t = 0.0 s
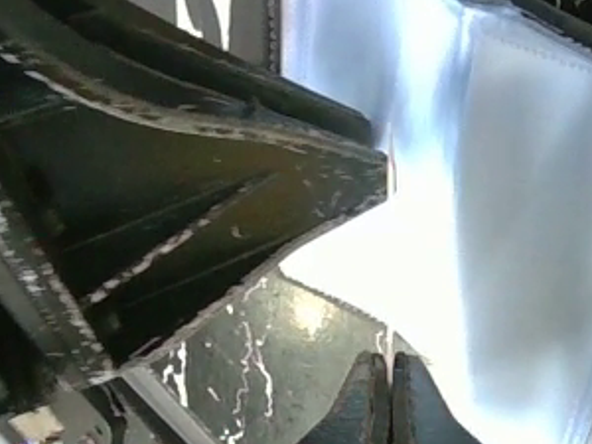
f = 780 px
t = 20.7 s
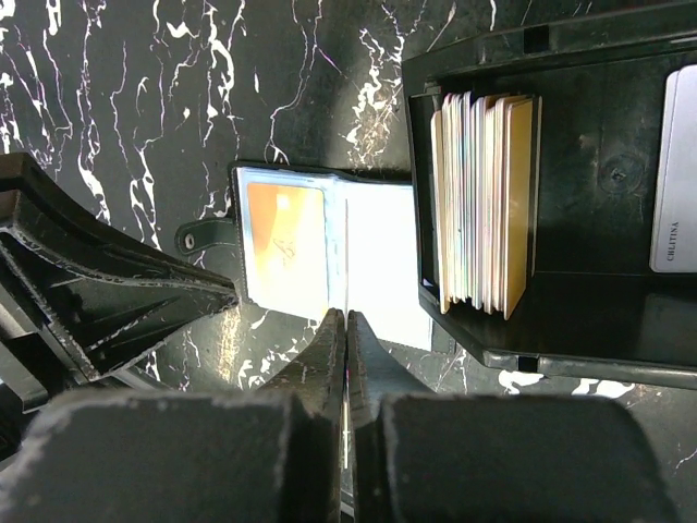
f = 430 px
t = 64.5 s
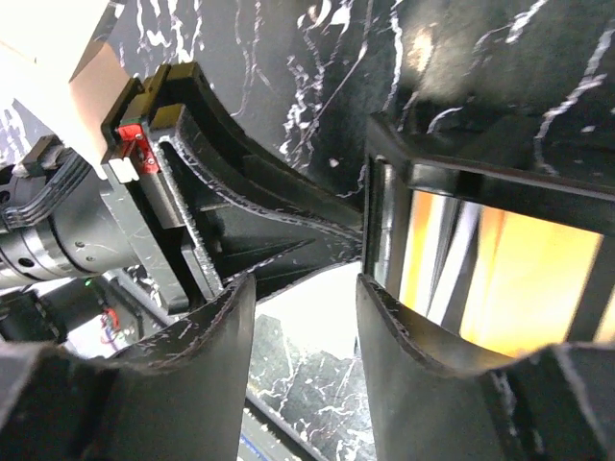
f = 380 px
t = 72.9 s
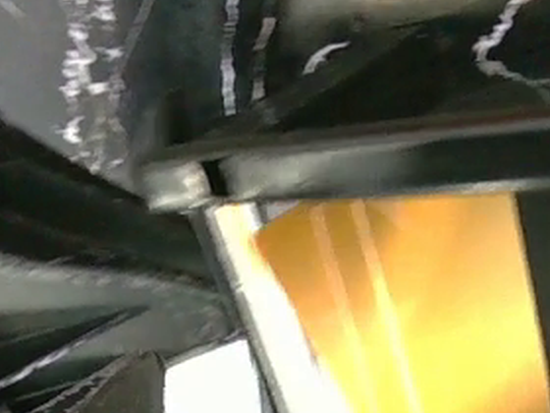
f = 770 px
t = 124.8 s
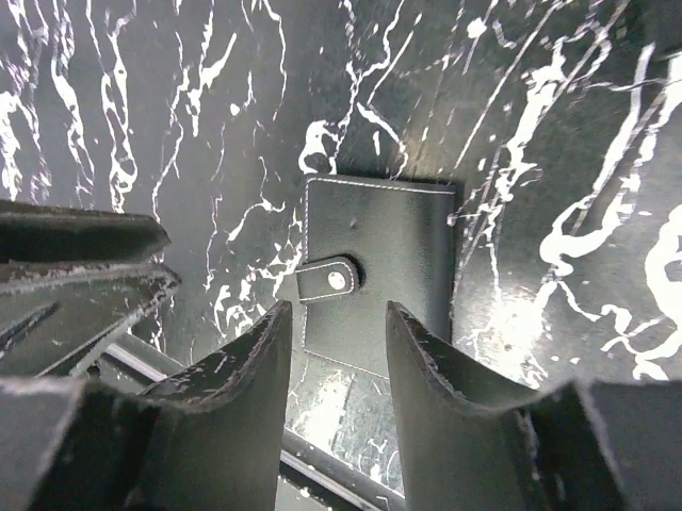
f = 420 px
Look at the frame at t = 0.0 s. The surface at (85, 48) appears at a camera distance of 13.5 centimetres.
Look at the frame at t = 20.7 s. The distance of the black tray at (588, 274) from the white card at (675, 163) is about 6.1 centimetres.
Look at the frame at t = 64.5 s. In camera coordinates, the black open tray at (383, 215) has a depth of 16.0 centimetres.
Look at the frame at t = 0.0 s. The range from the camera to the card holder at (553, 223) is 14.5 centimetres.
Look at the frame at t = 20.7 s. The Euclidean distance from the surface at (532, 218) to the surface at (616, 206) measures 4.0 centimetres.
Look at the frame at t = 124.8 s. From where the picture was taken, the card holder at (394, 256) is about 21.0 centimetres away.
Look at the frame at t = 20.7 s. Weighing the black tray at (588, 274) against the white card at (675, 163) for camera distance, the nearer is the white card.
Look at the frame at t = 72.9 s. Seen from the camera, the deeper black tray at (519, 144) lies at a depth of 9.4 centimetres.
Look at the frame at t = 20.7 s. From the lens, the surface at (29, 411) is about 18.4 centimetres away.
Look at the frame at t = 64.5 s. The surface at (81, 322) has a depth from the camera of 52.2 centimetres.
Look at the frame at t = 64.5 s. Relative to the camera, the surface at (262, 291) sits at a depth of 19.0 centimetres.
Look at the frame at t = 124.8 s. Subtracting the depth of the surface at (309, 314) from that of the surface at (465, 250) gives -4.3 centimetres.
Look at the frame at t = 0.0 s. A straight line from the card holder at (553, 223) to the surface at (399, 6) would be 6.6 centimetres long.
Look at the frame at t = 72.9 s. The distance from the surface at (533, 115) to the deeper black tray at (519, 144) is 0.4 centimetres.
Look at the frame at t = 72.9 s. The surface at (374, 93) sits 15.3 centimetres from the camera.
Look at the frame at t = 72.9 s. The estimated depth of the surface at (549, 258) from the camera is 17.2 centimetres.
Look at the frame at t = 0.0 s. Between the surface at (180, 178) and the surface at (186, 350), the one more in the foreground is the surface at (180, 178).
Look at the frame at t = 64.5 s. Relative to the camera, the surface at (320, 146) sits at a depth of 21.8 centimetres.
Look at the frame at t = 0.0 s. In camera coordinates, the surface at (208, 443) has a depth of 35.5 centimetres.
